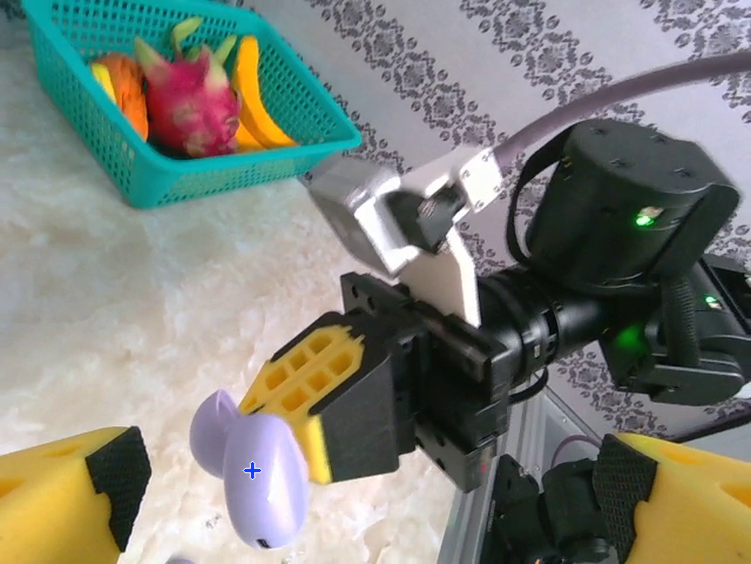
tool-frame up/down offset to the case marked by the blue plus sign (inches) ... down 1.6
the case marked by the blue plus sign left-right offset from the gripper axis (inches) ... left 1.4
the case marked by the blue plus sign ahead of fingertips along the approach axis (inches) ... 1.3
